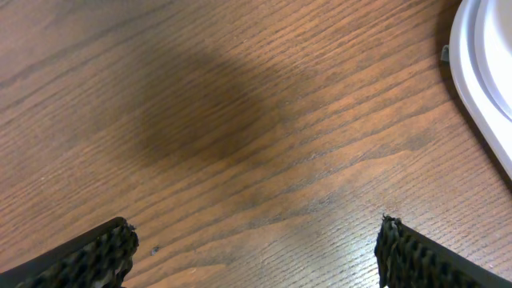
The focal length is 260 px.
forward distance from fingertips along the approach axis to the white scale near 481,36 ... 4.1 in
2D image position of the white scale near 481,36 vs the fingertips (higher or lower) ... higher
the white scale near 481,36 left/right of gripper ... right
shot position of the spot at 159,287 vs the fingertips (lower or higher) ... lower
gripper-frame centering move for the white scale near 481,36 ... right by 5.5 in, up by 2.4 in
